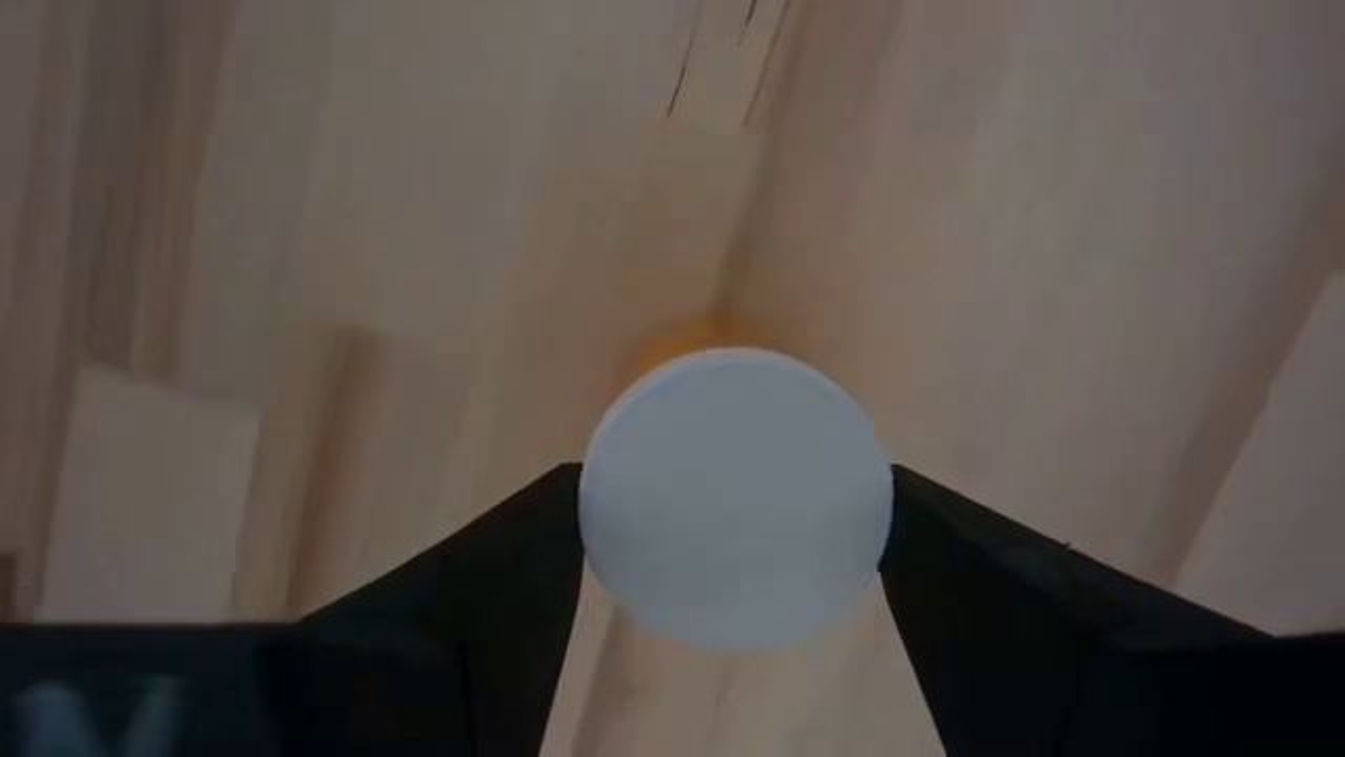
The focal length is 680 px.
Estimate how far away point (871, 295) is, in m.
0.157
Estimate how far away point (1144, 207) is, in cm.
15.4
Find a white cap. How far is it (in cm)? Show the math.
Location: (736, 482)
Endpoints: (581, 498), (892, 498)
Apparent span = 892 - 581 = 311 px
Physical span ≈ 4.4 cm
Distance = focal length * physical span / apparent span = 680 * 4.4 / 311 = 9.6 cm
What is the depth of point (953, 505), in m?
0.090
